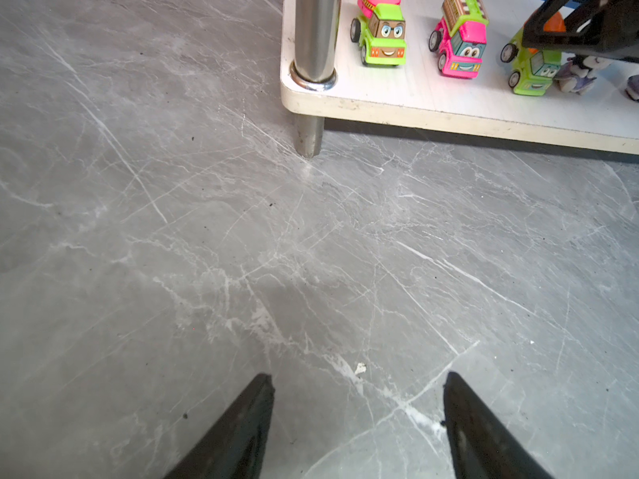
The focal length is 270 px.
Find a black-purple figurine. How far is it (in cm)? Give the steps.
Pixel: (577, 75)
Opposite edges: (568, 60), (594, 82)
Size in pixels = sqrt((594 - 568)^2 + (82 - 60)^2) = 34 px
Real size ≈ 3.0 cm
Depth = focal length * real size / size in pixels = 270 * 3.0 / 34 = 23.8 cm
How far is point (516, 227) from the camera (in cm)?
25.1
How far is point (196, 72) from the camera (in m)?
0.239
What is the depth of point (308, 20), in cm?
14.3
